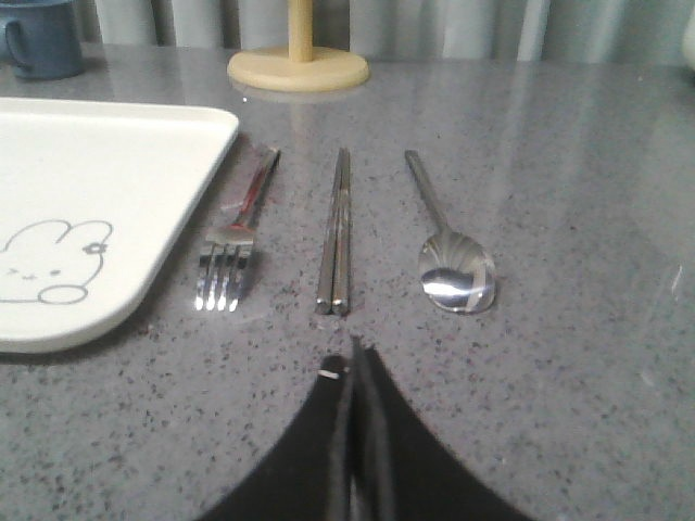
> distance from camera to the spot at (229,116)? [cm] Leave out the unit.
40.6
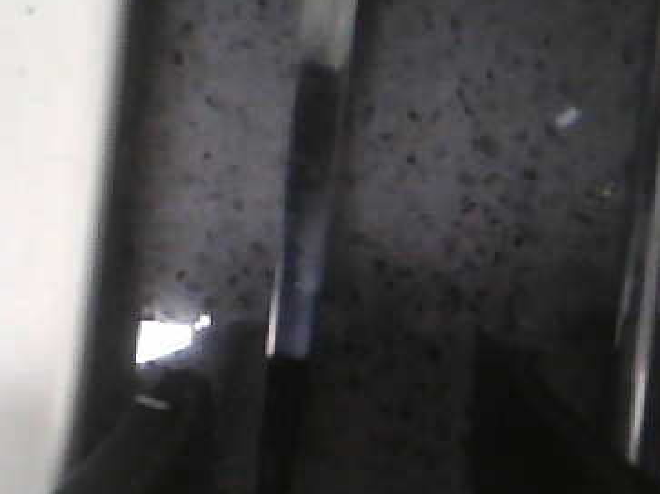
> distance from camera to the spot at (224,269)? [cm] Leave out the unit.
13.3
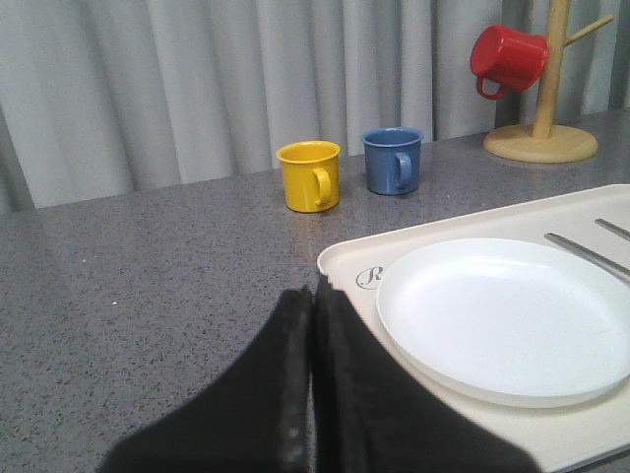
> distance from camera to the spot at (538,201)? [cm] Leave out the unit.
52.6
